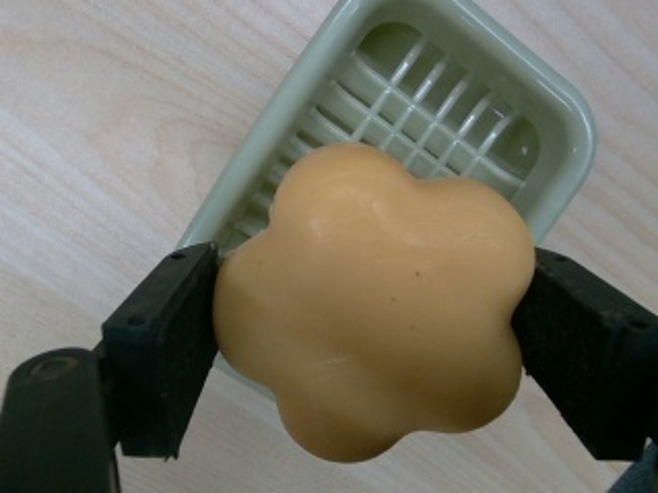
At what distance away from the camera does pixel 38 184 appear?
147 mm

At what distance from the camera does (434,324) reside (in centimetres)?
7.0

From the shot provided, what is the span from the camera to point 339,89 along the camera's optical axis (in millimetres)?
137

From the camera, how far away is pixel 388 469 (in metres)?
0.178

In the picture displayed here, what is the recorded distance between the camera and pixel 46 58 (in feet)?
0.461

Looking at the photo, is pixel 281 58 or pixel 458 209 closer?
pixel 458 209

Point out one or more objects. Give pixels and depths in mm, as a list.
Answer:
- flower-shaped orange soap [372,302]: 70 mm
- pale green slatted soap dish [564,112]: 128 mm

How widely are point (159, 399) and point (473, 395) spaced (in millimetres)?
50

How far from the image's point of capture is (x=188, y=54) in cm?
14.5

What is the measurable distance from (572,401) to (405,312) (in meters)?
0.032

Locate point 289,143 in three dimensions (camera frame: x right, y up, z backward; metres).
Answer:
(-0.012, 0.031, -0.136)

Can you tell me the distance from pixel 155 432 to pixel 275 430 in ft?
0.366

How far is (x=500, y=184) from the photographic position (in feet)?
0.480

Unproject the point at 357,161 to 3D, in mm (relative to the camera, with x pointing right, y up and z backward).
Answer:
(5, 14, -72)

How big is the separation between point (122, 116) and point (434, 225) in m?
0.120

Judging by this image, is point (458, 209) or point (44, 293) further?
point (44, 293)

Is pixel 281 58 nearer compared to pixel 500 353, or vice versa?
pixel 500 353

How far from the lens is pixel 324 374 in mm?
74
